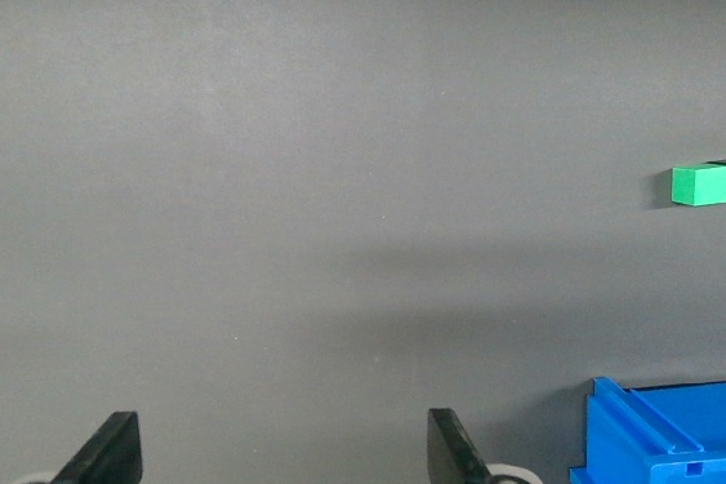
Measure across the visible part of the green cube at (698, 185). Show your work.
Actual size ~ 3.9 cm
Edge pixels: (698, 165), (698, 205)
Size in the image = 205 - 165 = 40 px
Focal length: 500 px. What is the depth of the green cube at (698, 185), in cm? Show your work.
Depth = focal length * actual size / size in the image = 500 * 3.9 / 40 = 48.8 cm
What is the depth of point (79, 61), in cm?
49.5
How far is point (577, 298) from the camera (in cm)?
54.1
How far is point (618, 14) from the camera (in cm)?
47.8
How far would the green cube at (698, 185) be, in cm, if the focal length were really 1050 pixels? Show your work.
Depth = focal length * actual size / size in the image = 1050 * 3.9 / 40 = 102.4 cm
